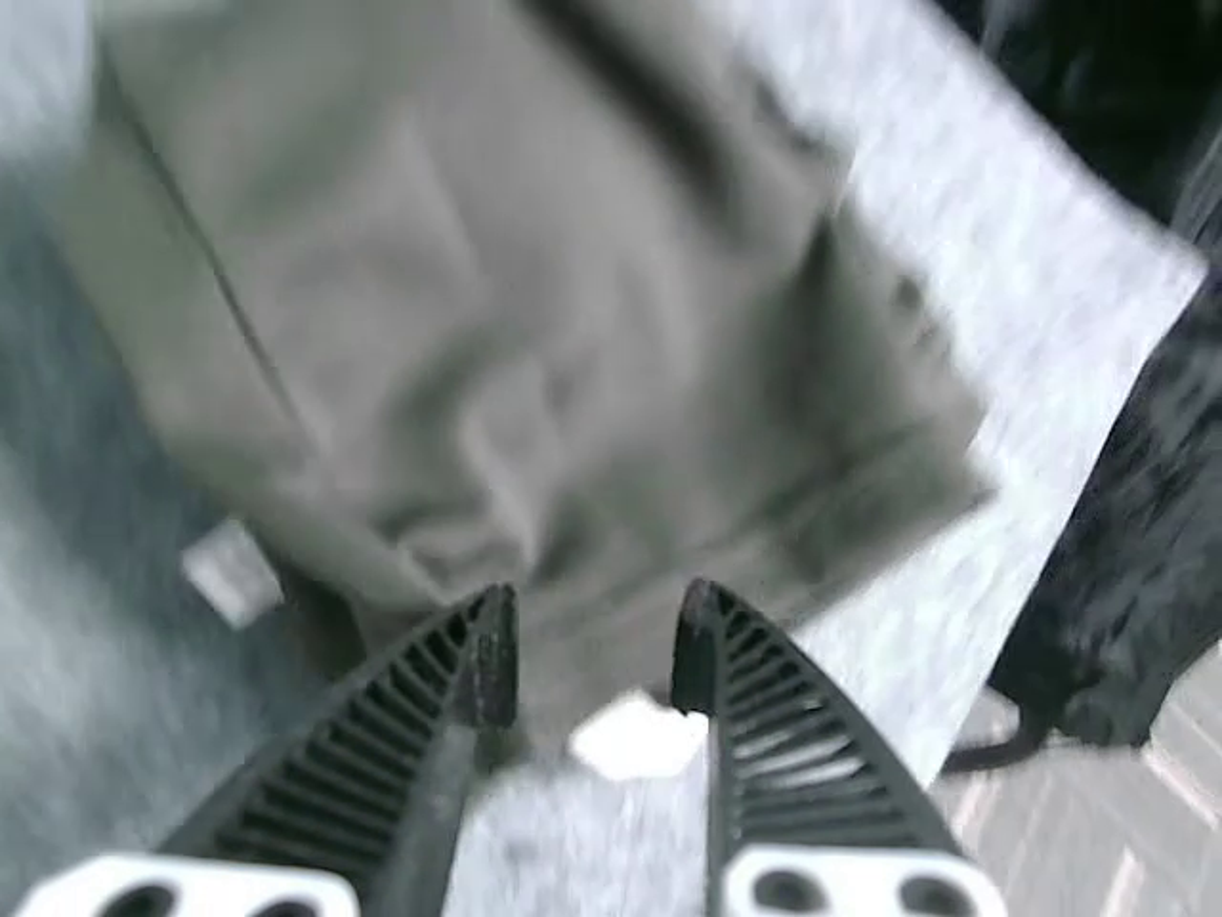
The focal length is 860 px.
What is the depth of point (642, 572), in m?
0.199
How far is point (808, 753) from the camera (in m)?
0.092
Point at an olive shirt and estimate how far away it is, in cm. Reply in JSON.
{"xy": [518, 287], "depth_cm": 19.8}
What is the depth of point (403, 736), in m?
0.096
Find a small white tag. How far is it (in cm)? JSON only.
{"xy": [230, 570], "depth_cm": 18.0}
